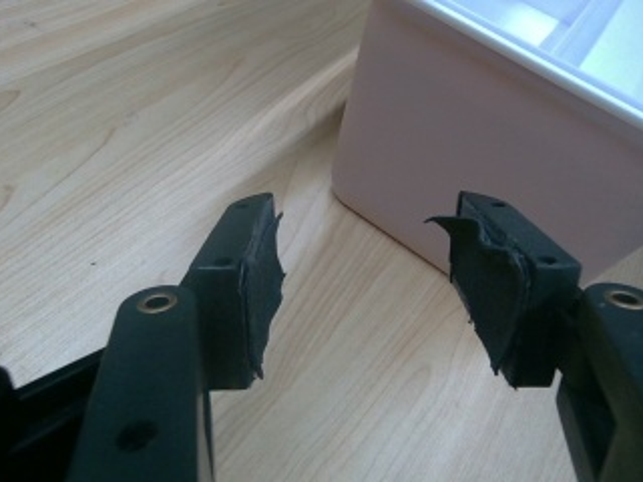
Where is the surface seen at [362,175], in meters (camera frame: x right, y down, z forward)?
(0.022, -0.035, 0.234)

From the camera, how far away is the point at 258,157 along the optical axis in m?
0.273

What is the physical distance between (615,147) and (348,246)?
0.137 m

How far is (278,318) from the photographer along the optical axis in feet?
0.707

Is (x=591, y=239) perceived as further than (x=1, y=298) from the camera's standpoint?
No

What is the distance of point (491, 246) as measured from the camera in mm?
90

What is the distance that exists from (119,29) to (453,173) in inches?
10.73

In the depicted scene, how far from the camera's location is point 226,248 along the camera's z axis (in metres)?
0.087

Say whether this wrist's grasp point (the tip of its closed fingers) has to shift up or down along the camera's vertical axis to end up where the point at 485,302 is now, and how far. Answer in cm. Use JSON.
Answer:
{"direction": "down", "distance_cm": 1.8}

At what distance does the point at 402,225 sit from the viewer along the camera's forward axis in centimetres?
23.9

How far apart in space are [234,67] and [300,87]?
0.050 metres

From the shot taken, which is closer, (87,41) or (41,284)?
(41,284)

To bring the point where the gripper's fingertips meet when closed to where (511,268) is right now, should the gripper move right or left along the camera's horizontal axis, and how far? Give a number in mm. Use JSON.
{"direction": "right", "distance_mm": 28}

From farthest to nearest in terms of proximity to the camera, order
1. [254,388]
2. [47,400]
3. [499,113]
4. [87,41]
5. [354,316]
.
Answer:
[87,41], [354,316], [254,388], [499,113], [47,400]

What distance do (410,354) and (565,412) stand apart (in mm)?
143

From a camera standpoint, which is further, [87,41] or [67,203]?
[87,41]

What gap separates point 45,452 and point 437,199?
7.24 inches

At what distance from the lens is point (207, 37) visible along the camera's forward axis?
0.335 m

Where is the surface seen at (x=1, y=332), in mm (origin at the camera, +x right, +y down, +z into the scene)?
(-137, 39, 191)

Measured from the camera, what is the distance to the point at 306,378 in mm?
201

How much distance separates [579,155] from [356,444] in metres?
0.147

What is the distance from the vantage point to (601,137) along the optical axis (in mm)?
147

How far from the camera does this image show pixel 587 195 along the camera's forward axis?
0.162 metres

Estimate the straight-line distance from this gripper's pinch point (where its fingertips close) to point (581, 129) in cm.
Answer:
9.9

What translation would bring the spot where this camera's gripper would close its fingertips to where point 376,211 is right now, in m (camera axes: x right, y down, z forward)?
(0.023, -0.012, 0.138)

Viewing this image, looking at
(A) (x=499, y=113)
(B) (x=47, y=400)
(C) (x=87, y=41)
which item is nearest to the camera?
(B) (x=47, y=400)

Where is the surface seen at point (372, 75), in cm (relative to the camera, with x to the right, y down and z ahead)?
(2.3, -7.3, 19.0)
